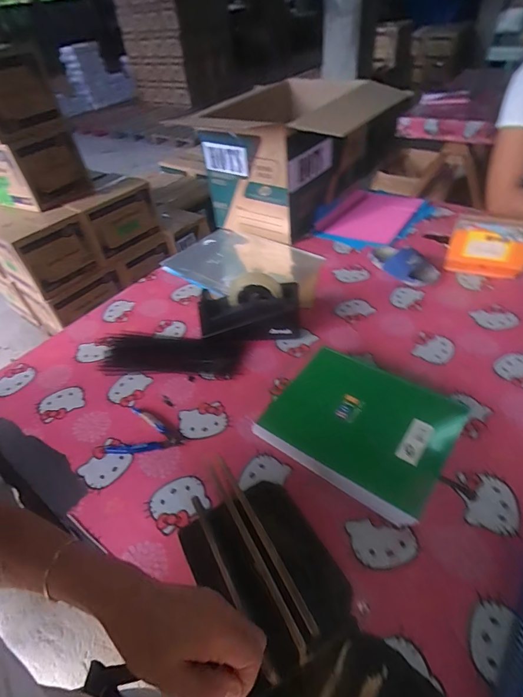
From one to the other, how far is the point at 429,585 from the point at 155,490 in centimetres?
38.5

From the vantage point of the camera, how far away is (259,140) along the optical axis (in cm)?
93.2

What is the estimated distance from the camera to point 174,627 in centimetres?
28.3

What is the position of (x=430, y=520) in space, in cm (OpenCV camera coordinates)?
(22.2, 22.6, 48.8)

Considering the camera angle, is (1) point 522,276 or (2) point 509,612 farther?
(1) point 522,276

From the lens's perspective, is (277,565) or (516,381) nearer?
(277,565)

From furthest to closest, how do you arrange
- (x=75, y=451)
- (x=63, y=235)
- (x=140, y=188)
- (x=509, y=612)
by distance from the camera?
(x=140, y=188) → (x=63, y=235) → (x=75, y=451) → (x=509, y=612)

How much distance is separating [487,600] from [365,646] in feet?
0.499

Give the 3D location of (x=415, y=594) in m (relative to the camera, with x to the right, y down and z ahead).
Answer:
(0.181, 0.290, 0.437)

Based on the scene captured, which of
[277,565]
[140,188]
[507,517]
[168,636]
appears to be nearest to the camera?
[168,636]

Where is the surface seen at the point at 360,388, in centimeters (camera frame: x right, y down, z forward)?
(15.9, 6.4, 59.4)

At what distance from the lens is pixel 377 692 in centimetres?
37.8

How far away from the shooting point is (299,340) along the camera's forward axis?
0.765 metres

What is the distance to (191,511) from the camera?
1.739 feet

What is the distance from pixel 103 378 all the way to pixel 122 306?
0.254 meters

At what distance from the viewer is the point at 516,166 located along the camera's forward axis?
3.262ft

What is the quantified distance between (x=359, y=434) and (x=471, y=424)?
192 mm

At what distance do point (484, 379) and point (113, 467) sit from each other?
64.8cm

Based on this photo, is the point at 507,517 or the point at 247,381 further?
the point at 247,381

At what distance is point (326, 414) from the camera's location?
573 millimetres

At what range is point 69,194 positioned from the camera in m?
1.876

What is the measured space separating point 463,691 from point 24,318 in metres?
2.712

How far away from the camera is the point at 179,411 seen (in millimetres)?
658
